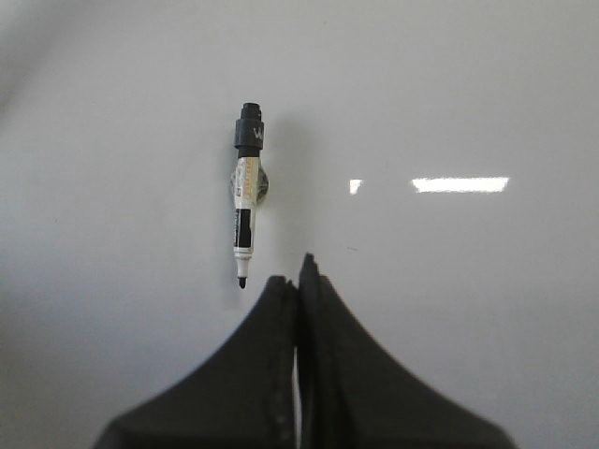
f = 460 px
The spot at pixel (270, 225) vs the spot at pixel (293, 340), which is nearer the lens?
[A] the spot at pixel (293, 340)
[B] the spot at pixel (270, 225)
Answer:
A
Which one is closer to the lens, the spot at pixel (337, 416) or the spot at pixel (25, 264), in this image?
[A] the spot at pixel (25, 264)
[B] the spot at pixel (337, 416)
Answer:
B
The spot at pixel (196, 360) — depth?
[A] 28.3 inches
[B] 14.1 inches
[C] 56.6 inches
[D] 7.1 inches
Answer:
B
